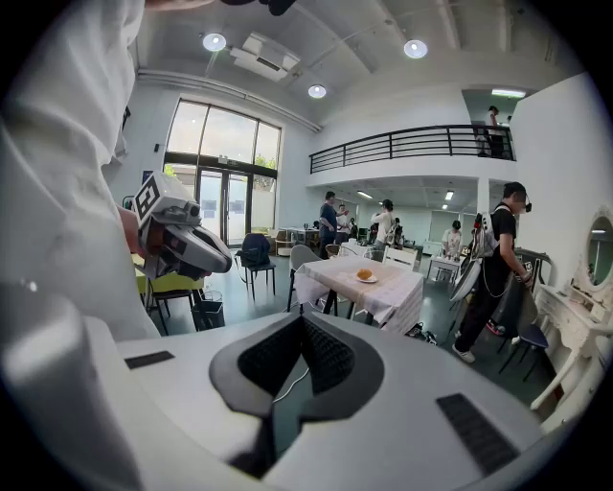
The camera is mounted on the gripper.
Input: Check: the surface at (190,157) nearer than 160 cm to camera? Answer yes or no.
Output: no
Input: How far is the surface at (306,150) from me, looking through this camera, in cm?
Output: 512.3 cm
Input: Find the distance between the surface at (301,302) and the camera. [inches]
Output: 47.2 in
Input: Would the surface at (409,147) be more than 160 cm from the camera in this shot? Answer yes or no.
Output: yes
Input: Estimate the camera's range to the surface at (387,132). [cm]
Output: 306.7 cm
